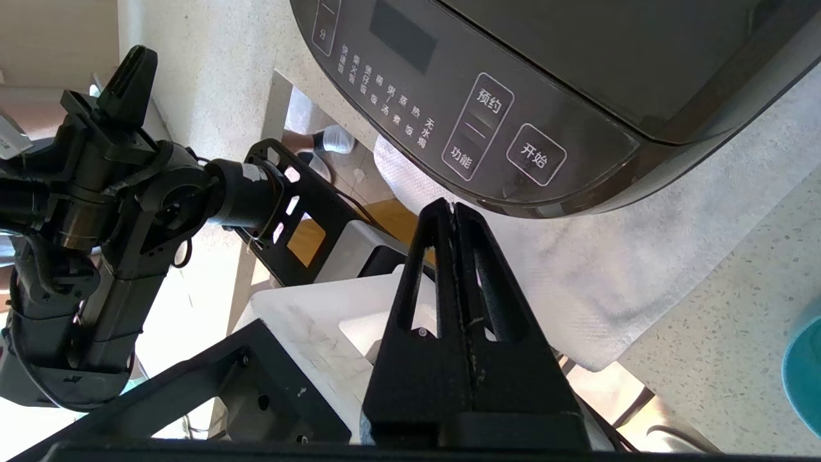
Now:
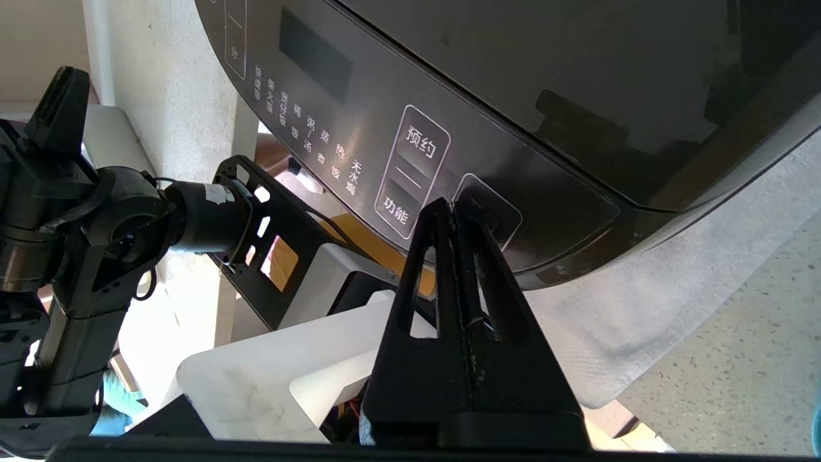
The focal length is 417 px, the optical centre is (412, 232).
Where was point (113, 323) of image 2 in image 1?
[153, 287]
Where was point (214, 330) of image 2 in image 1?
[229, 308]
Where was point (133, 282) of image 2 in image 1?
[173, 249]
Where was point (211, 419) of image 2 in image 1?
[282, 338]
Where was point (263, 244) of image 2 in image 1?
[291, 221]
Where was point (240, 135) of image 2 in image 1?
[270, 120]
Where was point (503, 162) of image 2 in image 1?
[558, 110]
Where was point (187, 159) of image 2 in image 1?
[214, 144]
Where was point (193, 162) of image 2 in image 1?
[220, 146]
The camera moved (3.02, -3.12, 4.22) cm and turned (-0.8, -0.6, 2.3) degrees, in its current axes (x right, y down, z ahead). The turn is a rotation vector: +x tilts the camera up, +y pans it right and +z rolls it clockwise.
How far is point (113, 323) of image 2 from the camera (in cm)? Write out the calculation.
In image 1: (153, 287)
Lens distortion: small
Without the rotation = (153, 287) rotated by (0.8, 0.6, -2.3) degrees = (162, 291)
Parallax in x = 162 - 113 = 49 px
Pixels from centre = 162 - 412 = -250 px
Depth = (focal length * move right - pixels from centre * move ahead) / parallax = (417 * 3.02 - (-250) * 4.22) / 49 = (1259.34 - (-1055)) / 49 = 2314.34 / 49 = 47.2 cm
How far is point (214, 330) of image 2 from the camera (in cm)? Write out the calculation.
In image 1: (229, 308)
Lens distortion: small
Without the rotation = (229, 308) rotated by (0.8, 0.6, -2.3) degrees = (238, 309)
Parallax in x = 238 - 214 = 24 px
Pixels from centre = 238 - 412 = -174 px
Depth = (focal length * move right - pixels from centre * move ahead) / parallax = (417 * 3.02 - (-174) * 4.22) / 24 = (1259.34 - (-734.28)) / 24 = 1993.62 / 24 = 83.1 cm
